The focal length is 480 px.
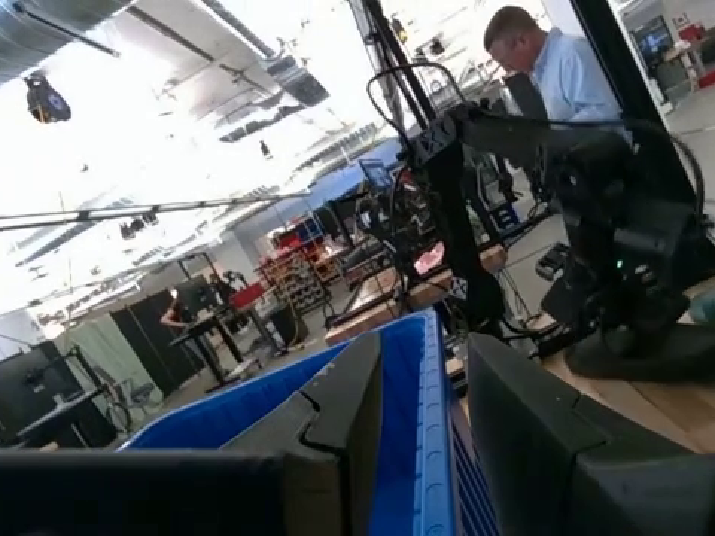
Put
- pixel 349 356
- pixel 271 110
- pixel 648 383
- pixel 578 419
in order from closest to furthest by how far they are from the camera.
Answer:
pixel 578 419, pixel 349 356, pixel 648 383, pixel 271 110

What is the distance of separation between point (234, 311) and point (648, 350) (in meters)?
6.14

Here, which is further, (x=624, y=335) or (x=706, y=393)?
(x=624, y=335)

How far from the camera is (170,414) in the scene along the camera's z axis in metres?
0.68

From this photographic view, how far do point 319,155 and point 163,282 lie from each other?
2517mm

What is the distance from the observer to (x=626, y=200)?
0.50 meters

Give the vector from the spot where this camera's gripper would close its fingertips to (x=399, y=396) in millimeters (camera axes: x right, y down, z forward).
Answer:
(40, 152, 532)

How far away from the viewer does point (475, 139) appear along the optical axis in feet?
2.11

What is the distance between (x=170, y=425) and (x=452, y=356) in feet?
1.61

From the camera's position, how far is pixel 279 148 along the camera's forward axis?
6031 mm

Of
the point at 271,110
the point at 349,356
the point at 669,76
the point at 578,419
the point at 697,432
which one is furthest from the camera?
the point at 271,110

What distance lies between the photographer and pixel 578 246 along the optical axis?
56.3 cm

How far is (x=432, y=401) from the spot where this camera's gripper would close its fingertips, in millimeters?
286

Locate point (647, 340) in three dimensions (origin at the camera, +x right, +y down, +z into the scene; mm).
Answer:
(370, 92, 589)

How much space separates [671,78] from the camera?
476.0cm

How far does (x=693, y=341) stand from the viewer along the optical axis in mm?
544

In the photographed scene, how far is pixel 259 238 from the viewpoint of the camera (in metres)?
6.38

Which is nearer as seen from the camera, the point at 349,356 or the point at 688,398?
the point at 349,356

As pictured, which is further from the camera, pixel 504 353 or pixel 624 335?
pixel 624 335

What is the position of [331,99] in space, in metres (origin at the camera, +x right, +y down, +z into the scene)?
(-0.301, -2.001, 5.756)

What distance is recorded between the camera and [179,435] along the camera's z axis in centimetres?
68.0

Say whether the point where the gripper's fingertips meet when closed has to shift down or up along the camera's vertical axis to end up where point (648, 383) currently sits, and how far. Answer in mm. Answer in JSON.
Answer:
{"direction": "down", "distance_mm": 123}

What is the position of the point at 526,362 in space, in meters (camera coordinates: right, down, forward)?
(0.032, 0.018, 0.088)

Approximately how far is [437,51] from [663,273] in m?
5.11

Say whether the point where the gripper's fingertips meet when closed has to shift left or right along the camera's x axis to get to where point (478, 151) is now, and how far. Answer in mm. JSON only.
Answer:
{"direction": "right", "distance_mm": 148}

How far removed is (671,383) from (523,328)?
0.27 meters

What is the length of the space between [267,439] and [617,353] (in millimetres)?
655
